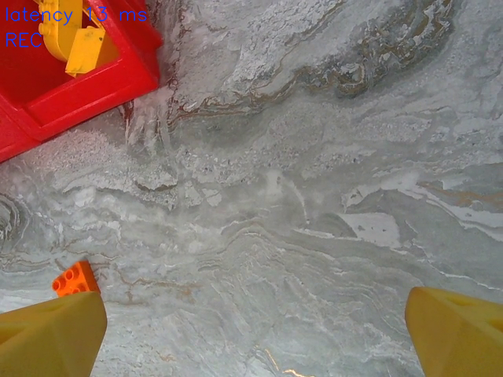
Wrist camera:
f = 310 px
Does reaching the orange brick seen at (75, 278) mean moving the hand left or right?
Left
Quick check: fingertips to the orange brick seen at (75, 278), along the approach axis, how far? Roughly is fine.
Approximately 12cm
